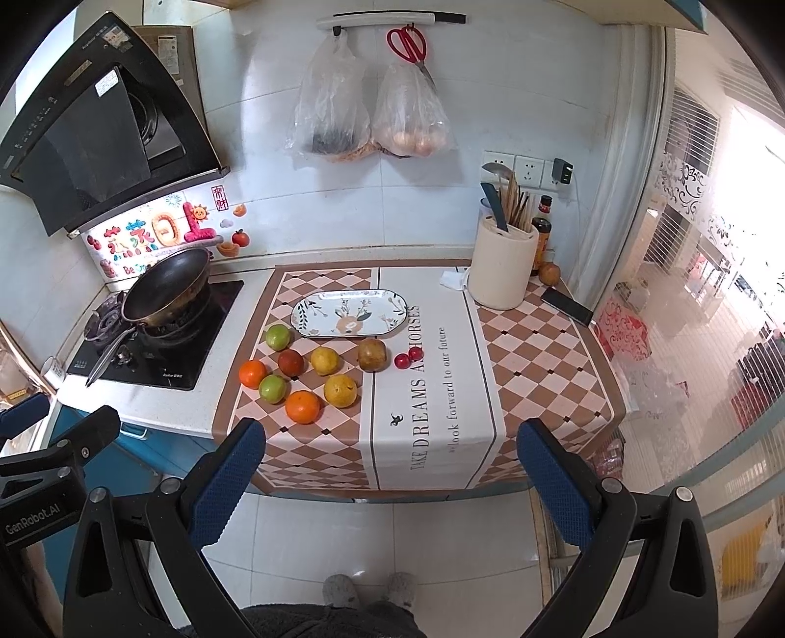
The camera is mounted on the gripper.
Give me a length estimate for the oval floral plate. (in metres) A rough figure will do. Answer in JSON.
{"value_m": 0.28}
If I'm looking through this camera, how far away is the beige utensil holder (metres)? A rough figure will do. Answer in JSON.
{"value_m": 0.63}
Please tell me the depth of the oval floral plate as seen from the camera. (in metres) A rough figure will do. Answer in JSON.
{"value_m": 0.73}
